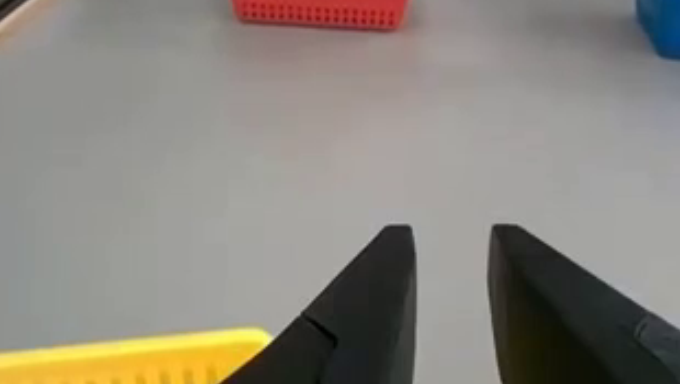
Q: Distance between point 356,380 and point 402,80 please
[centimetres] Roughly is fine. Tell me briefly.
A: Point 356,380 and point 402,80 sit about 43 cm from each other.
Q: Which is the far one, point 356,380 or point 402,80? Tell me briefly.
A: Comparing point 356,380 with point 402,80, the object at greater depth is point 402,80.
Q: distance camera point 172,27
[centimetres] Roughly is fine. Tell me briefly.
A: Looking through the camera, point 172,27 is about 53 cm away.
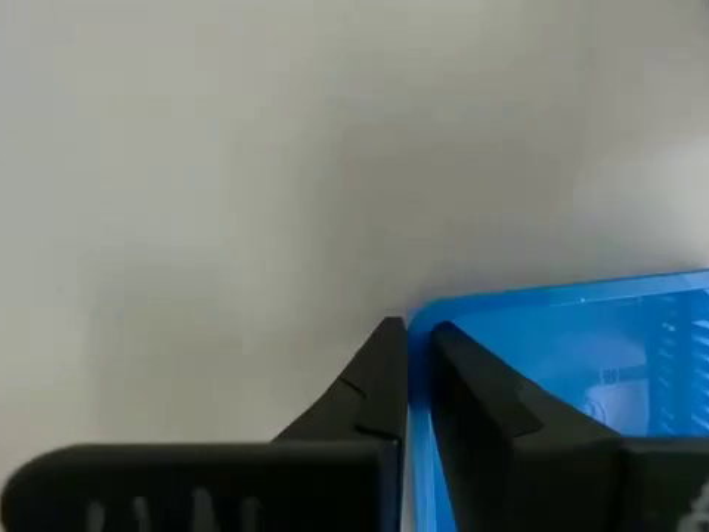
Q: Distance between point 468,191 and point 110,418 please
[centimetres] Roughly is fine. Tell me briefly.
A: Point 468,191 and point 110,418 sit about 12 cm from each other.
Q: distance camera point 251,98
[centimetres] Roughly is fine. Tell me briefly.
A: Looking through the camera, point 251,98 is about 14 cm away.
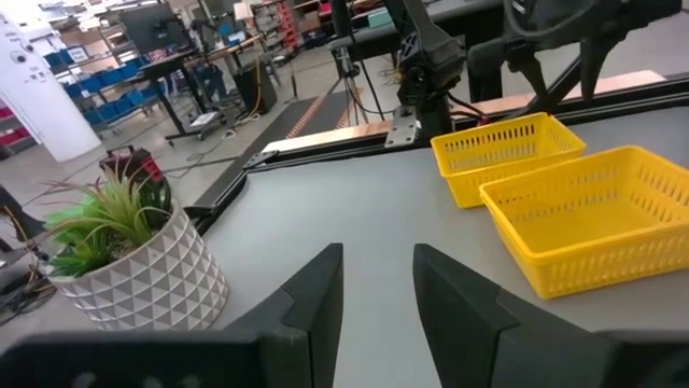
Q: Distance between point 440,42 and point 253,144 please
[centimetres] Roughly is fine. Tell me briefly.
A: Point 440,42 and point 253,144 sit about 299 cm from each other.
Q: distance camera point 666,219
[centimetres] Roughly is fine. Tell me briefly.
A: Looking through the camera, point 666,219 is about 31 cm away.
